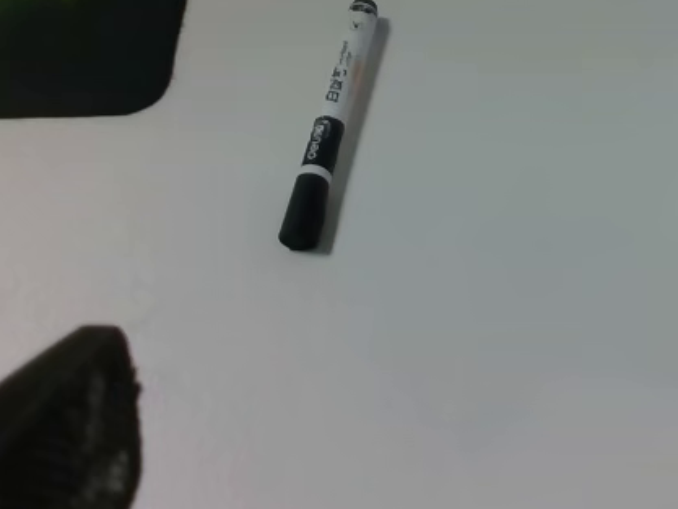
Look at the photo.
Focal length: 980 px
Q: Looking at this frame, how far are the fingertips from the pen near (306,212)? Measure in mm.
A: I estimate 305 millimeters.
